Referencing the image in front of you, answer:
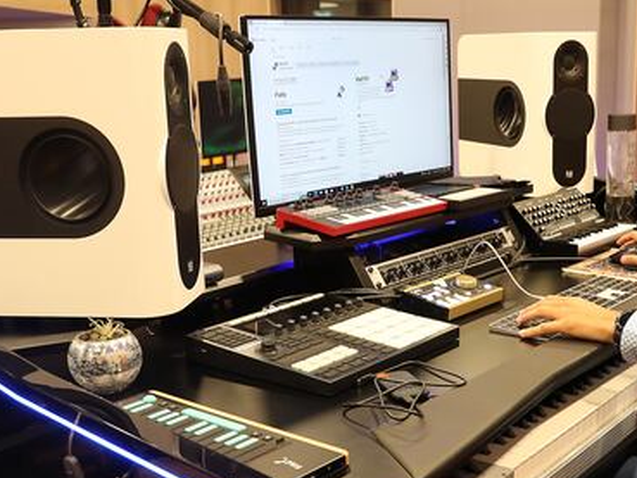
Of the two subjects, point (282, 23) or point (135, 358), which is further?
point (282, 23)

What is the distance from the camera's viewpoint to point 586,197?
7.98 ft

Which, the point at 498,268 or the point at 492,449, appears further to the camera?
the point at 498,268

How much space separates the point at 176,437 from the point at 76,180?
0.57m

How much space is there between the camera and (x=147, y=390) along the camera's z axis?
4.62 feet

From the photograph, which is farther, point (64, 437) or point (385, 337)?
point (385, 337)

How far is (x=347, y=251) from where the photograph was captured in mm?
1759

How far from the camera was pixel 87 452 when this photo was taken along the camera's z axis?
1087 millimetres

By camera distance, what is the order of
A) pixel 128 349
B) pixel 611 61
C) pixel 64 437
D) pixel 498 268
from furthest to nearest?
pixel 611 61 > pixel 498 268 > pixel 128 349 > pixel 64 437

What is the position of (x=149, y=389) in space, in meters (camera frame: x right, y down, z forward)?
(-0.25, 0.22, 1.43)

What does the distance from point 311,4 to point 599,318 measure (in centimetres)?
548

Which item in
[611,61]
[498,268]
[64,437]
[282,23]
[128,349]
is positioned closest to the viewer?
[64,437]

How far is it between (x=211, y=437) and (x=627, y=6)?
4846mm

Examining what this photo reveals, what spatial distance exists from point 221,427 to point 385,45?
3.26 ft

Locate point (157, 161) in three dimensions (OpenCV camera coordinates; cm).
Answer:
(-22, -11, 139)

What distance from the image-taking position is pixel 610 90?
5.47 m

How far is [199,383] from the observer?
4.75 feet

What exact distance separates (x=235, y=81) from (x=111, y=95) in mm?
773

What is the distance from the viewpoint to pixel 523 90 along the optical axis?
2.51 meters

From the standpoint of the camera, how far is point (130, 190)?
1.41 m

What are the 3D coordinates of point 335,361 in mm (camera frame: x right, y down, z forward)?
(26, 182, 1408)

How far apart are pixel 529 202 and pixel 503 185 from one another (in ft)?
0.29

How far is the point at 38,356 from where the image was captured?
58.1 inches
